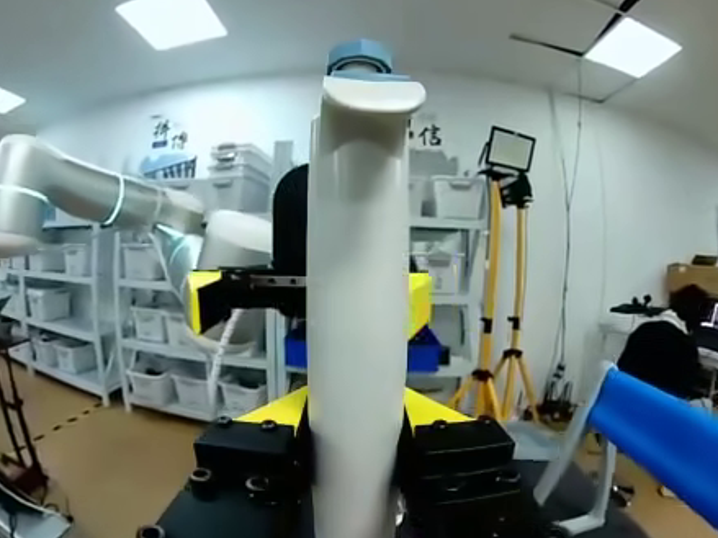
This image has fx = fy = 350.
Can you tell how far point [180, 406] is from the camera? Depth: 6 feet.
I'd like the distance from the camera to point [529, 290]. It's about 8 feet away.
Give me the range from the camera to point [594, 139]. The camera is 8 feet from point [594, 139].
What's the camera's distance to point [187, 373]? The depth is 7 feet.
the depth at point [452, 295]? Around 6 feet.
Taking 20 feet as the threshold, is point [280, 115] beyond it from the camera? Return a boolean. false
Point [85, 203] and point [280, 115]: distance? About 7 feet, straight-line.
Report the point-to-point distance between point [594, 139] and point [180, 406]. Around 12 feet.
